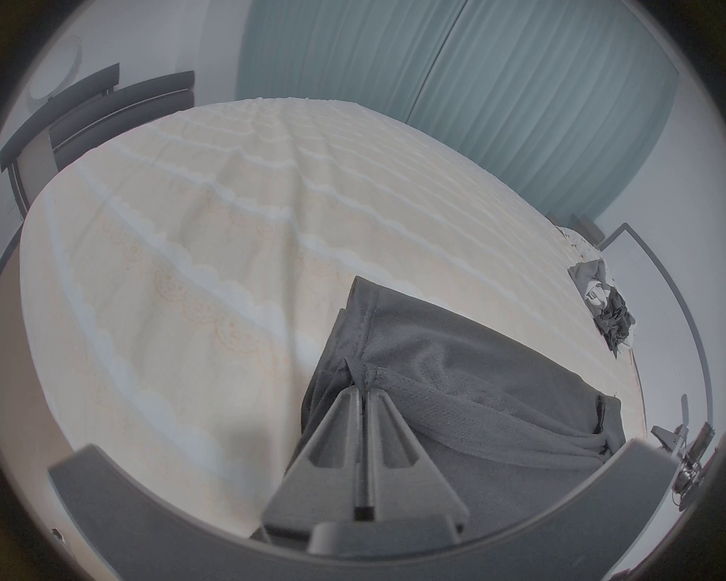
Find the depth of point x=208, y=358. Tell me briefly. The depth of point x=208, y=358 is 0.082 m.
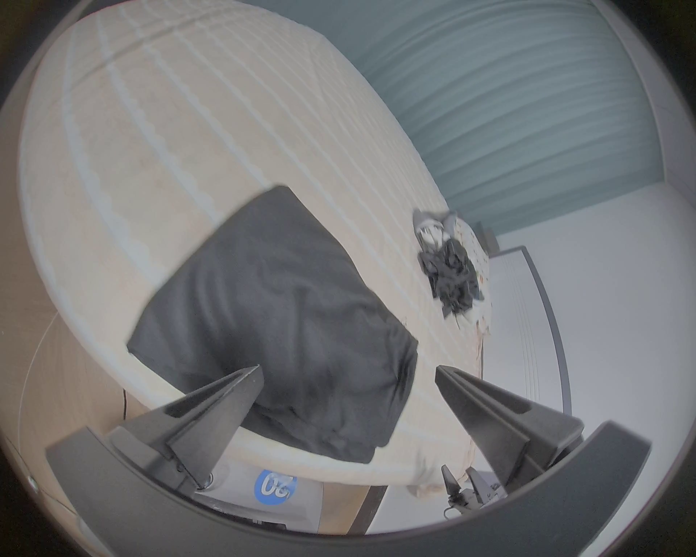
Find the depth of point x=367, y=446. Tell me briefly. The depth of point x=367, y=446 is 0.189 m.
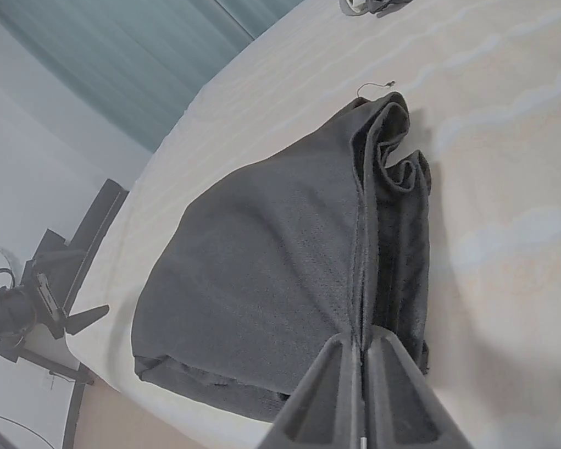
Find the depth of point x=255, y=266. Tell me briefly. The depth of point x=255, y=266 is 0.182 m.
